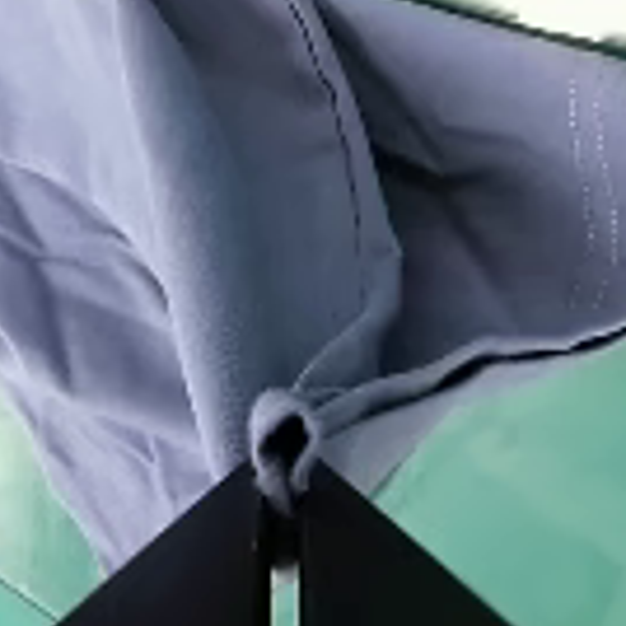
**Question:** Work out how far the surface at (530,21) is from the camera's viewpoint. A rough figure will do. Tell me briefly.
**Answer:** About 0.27m from the camera.

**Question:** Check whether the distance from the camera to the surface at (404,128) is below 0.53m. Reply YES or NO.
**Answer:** YES

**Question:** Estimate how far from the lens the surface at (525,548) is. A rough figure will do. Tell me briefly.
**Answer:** Somewhere near 0.33m.

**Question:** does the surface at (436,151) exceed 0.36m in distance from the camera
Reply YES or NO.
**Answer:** NO

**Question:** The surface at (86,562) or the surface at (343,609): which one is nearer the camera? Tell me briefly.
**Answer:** The surface at (343,609), I think.

